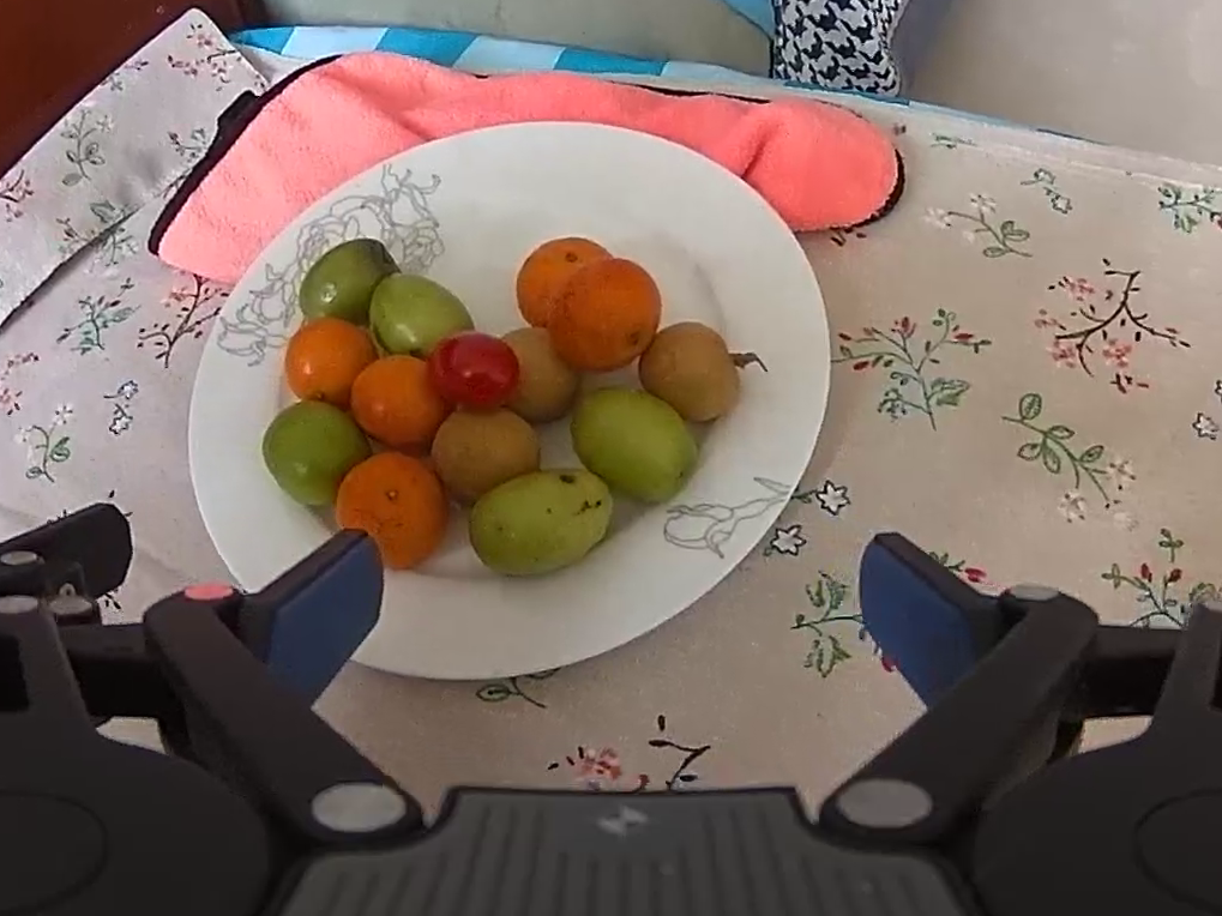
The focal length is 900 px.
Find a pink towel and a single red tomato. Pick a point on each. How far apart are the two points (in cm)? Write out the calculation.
Pink towel: pixel (513, 106), depth ≈ 33.9 cm
Single red tomato: pixel (474, 369), depth ≈ 23.5 cm
Offset across the image ≈ 9.8 cm
Depth offset = 33.9 - 23.5 = 10.4 cm
Distance = √(offset across the image² + depth offset²) = √(9.8² + 10.4²) = 14.3 cm
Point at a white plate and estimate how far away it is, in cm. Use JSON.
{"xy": [753, 297], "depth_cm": 27.4}
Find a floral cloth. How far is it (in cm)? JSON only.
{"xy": [1089, 369], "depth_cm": 26.3}
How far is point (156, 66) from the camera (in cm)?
41.6
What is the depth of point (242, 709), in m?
0.066
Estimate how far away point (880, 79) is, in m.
0.547
